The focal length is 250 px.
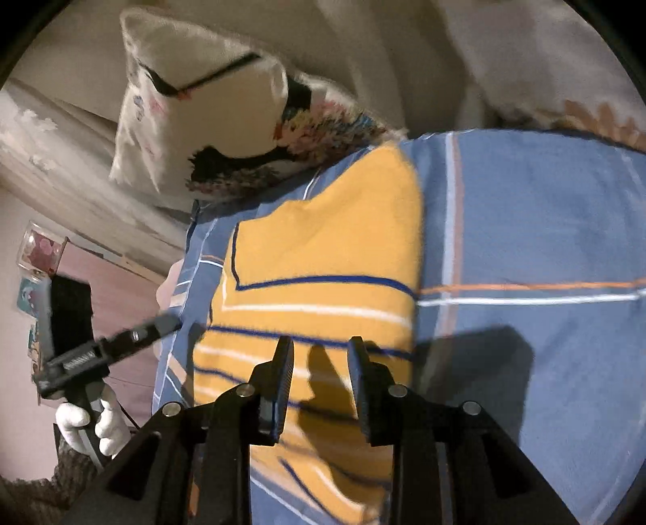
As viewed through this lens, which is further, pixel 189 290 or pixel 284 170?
pixel 189 290

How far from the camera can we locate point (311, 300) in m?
0.17

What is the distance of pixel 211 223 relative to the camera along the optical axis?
0.44 meters

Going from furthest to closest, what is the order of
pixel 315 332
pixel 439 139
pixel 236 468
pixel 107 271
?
1. pixel 107 271
2. pixel 439 139
3. pixel 315 332
4. pixel 236 468

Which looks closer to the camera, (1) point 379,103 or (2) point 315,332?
(2) point 315,332

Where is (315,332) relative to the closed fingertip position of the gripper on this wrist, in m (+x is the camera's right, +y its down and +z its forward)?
(-0.004, 0.001, 0.030)

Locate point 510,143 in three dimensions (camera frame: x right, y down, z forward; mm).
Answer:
(185, -127, 160)

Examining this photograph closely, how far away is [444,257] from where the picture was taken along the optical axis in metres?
0.17

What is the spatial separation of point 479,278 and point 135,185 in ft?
1.65

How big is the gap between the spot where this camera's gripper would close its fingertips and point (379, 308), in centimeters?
4.1

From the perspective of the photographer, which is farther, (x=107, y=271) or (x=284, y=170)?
(x=107, y=271)

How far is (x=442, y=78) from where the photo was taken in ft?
0.59

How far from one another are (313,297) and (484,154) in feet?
0.67

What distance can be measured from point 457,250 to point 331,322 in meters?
0.11

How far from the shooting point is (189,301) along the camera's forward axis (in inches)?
15.51

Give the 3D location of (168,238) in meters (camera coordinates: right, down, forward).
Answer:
(-0.351, -0.086, 0.499)

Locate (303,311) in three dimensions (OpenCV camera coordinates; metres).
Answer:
(-0.011, 0.025, 0.172)

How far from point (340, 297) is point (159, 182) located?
343 mm

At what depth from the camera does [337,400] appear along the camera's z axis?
13.3 cm

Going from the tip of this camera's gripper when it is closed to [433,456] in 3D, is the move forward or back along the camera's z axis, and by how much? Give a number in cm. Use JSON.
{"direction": "back", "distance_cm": 8.1}

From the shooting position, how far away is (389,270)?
15.4cm

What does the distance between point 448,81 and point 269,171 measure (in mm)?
255

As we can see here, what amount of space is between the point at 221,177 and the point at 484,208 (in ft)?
1.03

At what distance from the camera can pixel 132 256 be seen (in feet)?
3.67

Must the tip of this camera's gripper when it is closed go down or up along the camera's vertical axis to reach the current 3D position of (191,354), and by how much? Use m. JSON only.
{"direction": "down", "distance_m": 0.089}

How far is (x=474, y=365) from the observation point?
13.2cm

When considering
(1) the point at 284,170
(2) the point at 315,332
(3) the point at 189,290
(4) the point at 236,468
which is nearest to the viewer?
(4) the point at 236,468
